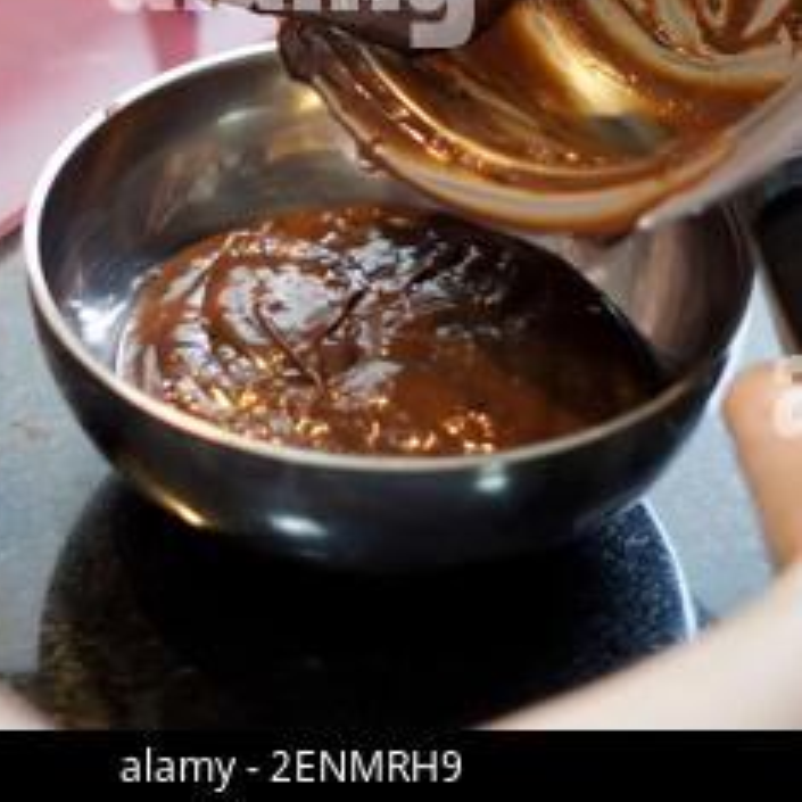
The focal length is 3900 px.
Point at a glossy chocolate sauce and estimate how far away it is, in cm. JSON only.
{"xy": [380, 336], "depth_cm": 95.9}
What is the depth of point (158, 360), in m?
0.959
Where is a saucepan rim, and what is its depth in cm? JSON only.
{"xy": [305, 452], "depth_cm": 87.7}
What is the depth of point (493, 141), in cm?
98.2
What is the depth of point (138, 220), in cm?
100.7
